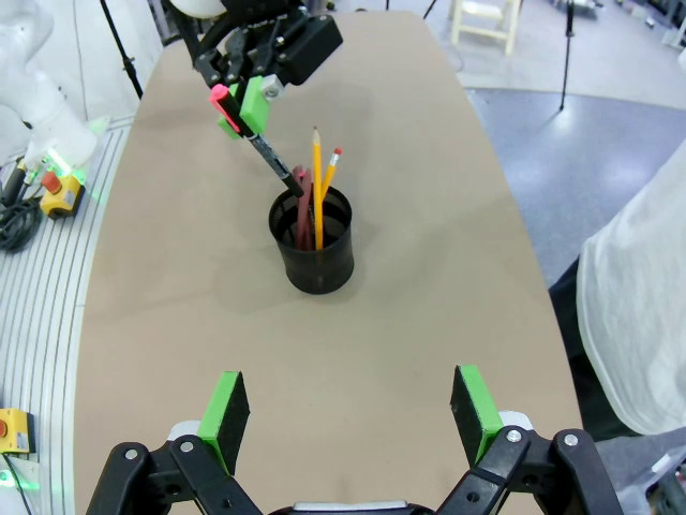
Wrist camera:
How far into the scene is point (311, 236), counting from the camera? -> About 409 mm from the camera.
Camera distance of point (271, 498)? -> Estimated at 340 mm.
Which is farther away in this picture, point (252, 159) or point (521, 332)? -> Point (252, 159) is further away.
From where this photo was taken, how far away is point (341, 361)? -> Close to 408 mm.
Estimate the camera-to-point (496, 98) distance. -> Looks like 2006 mm.
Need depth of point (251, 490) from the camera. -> I'd say 344 mm.
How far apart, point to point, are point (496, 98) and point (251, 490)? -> The distance is about 2283 mm.
